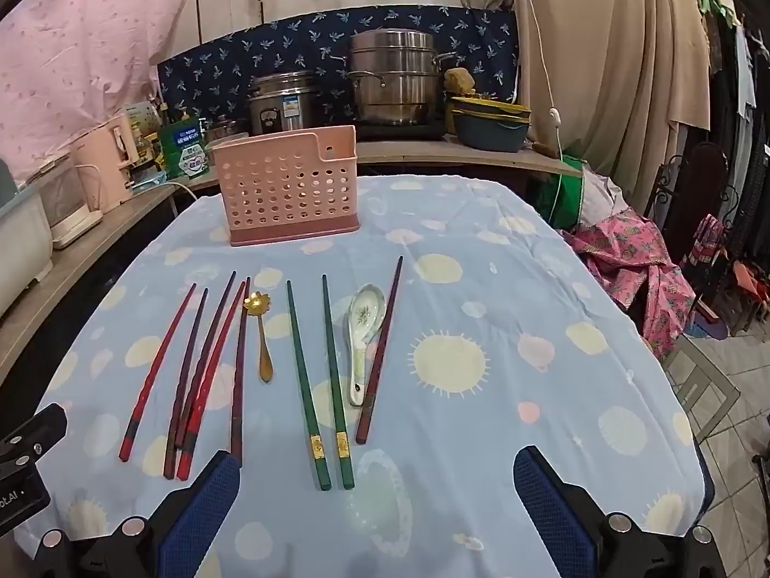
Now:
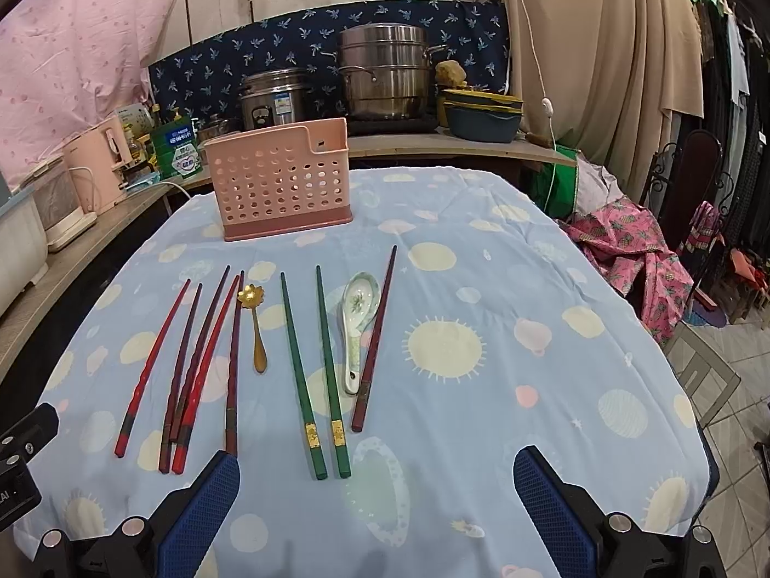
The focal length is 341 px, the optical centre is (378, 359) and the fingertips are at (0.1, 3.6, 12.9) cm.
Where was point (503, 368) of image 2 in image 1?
[507, 384]
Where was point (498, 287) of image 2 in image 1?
[504, 301]
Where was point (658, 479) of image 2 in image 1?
[655, 495]
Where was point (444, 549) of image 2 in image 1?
[444, 561]
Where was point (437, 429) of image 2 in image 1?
[440, 443]
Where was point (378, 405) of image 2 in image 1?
[383, 418]
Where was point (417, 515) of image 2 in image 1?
[419, 528]
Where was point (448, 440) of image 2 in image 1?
[451, 454]
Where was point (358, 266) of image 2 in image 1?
[365, 276]
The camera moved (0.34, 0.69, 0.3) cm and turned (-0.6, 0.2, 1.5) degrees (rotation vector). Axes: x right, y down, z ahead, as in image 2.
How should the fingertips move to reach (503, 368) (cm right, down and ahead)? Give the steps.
Match in image 1: (507, 384)
Lens distortion: small
Without the rotation = (507, 384) rotated by (0.6, -0.2, -1.5) degrees = (506, 377)
Shift in y = 377 - 368 = 9 px, too small to triangulate
Depth: about 25.7 cm
Right of the camera: about 9.8 cm
Down from the camera: about 0.7 cm
Offset = (right, down, depth) - fingertips = (9.8, 0.7, 25.7) - (0.1, 3.6, 12.9) = (9.7, -2.9, 12.8) cm
If I closed now, would that point be between the fingertips? no
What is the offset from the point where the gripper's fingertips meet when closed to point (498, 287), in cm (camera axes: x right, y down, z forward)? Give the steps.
Match in image 1: (504, 301)
Lens distortion: small
Without the rotation = (504, 301) rotated by (0.6, -0.2, -1.5) degrees = (501, 294)
Shift in y = 294 - 287 = 7 px, too small to triangulate
Depth: about 32.6 cm
Right of the camera: about 12.1 cm
Down from the camera: about -7.2 cm
Offset = (right, down, depth) - fingertips = (12.1, -7.2, 32.6) - (0.1, 3.6, 12.9) = (12.0, -10.8, 19.7) cm
If I closed now, would that point be between the fingertips? no
